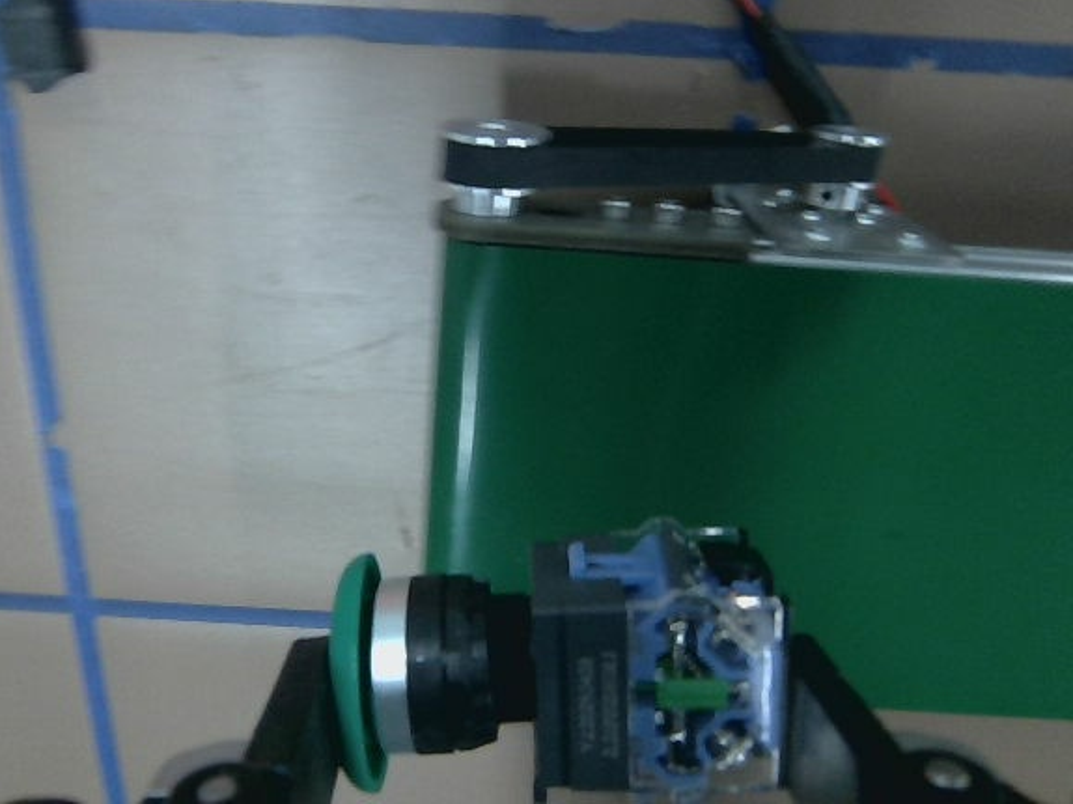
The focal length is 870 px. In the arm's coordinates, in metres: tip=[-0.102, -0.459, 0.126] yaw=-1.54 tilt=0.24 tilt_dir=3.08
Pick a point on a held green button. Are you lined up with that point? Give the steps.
Held green button: at (570, 681)
Going straight down, the gripper lands at: (548, 669)
Gap right in the picture: about 0.003 m
Gap up in the picture: about 0.019 m
Picture right, in the arm's axes = (cos(yaw), sin(yaw)) = (cos(-1.54), sin(-1.54)) = (0.031, -1.000)
Picture up, in the arm's axes = (-sin(yaw), cos(yaw)) = (1.000, 0.031)
Move = gap right * picture right + gap up * picture up = 0.003 * (0.031, -1.000) + 0.019 * (1.000, 0.031) = (0.019, -0.002) m
Target = tip + move = (-0.102, -0.459) + (0.019, -0.002) = (-0.083, -0.461) m
Distance to move = sqrt(0.019^2 + (-0.002)^2) = 0.019 m
Lined up (within 0.02 m)? 0.019 < 0.02, so yes
